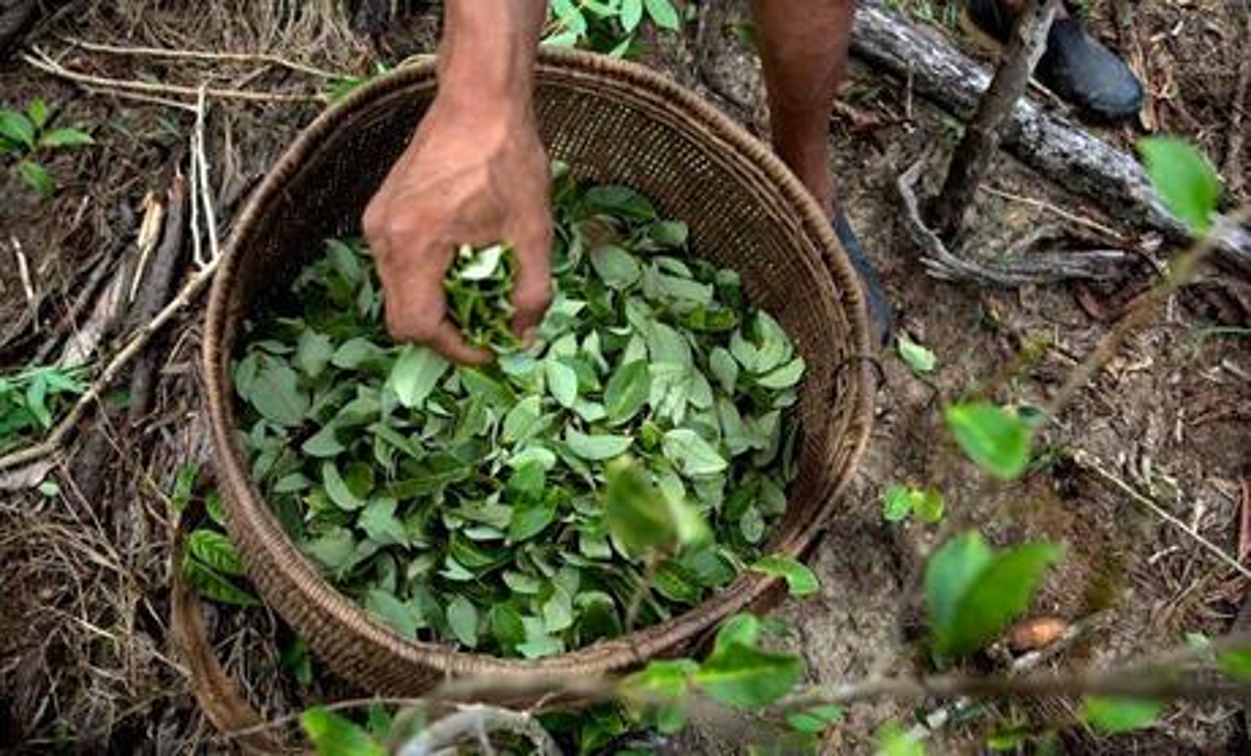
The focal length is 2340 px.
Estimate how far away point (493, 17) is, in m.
1.392
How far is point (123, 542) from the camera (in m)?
1.601
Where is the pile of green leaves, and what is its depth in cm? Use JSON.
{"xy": [528, 436], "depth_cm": 152.2}
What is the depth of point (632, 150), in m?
1.675
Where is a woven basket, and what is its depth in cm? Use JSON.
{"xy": [602, 150], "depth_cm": 168.4}
